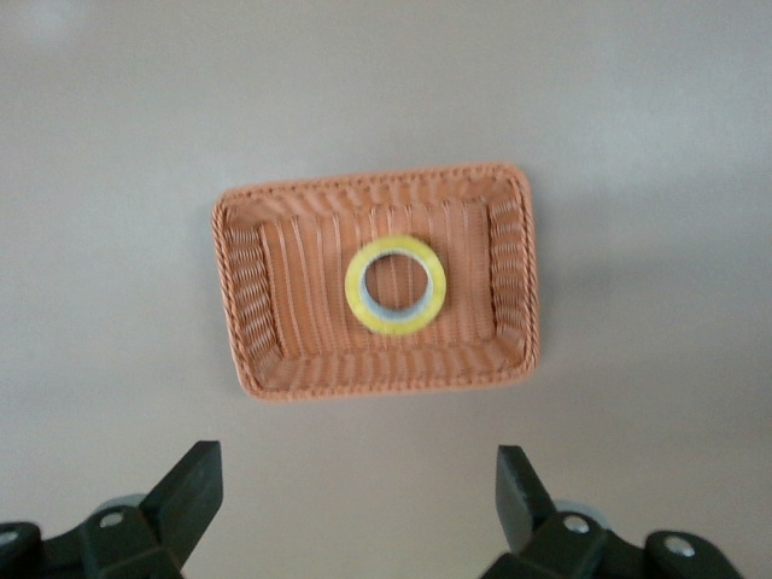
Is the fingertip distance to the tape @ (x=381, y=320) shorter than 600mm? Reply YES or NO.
YES
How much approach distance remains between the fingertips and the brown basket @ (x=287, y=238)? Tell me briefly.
Something like 414mm.
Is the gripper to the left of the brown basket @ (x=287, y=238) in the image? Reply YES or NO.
NO
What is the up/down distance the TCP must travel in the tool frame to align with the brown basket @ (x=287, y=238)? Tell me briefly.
Jog 95mm up.
